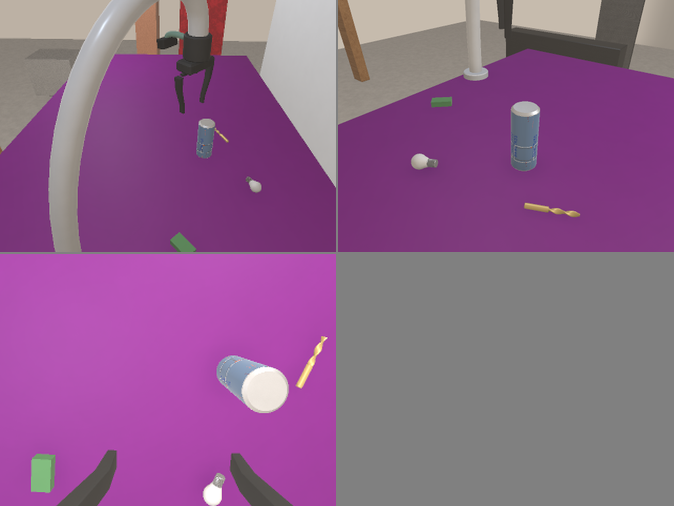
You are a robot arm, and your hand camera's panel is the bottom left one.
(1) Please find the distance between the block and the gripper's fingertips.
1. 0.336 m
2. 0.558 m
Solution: 1.
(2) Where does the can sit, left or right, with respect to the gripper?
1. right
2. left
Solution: 1.
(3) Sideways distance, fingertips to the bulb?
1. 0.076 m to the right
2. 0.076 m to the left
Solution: 1.
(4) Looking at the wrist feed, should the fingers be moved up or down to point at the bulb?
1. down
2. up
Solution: 1.
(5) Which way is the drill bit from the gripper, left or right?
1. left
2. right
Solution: 2.
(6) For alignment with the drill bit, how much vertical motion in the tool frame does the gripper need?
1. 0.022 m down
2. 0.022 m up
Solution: 2.
